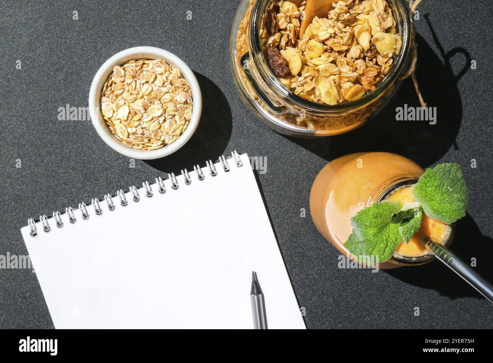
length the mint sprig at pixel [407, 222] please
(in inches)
2.7 inches
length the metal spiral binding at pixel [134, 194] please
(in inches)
5.7 inches
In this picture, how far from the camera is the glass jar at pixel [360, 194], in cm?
31.1 centimeters
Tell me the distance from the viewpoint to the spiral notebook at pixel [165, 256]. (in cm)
37.6 centimeters
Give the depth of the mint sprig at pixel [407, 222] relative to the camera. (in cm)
29.4 centimeters
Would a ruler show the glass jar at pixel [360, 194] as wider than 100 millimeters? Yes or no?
no
